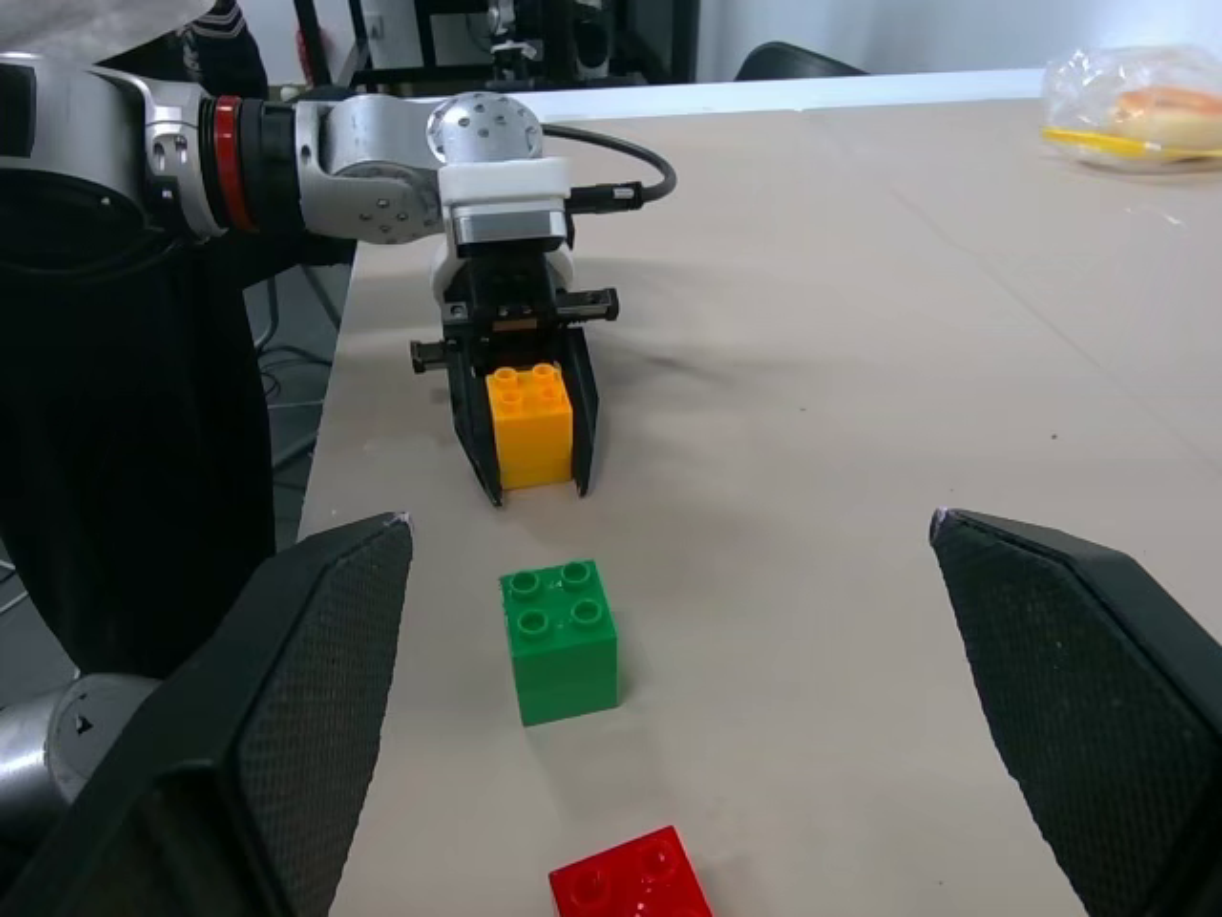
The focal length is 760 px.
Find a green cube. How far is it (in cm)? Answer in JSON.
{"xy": [558, 612], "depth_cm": 21.6}
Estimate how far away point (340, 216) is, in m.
0.343
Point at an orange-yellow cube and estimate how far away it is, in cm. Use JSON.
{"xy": [531, 411], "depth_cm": 29.0}
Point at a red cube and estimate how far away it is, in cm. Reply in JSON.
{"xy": [642, 877], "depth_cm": 16.1}
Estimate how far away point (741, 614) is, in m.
0.256
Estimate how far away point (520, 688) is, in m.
0.215
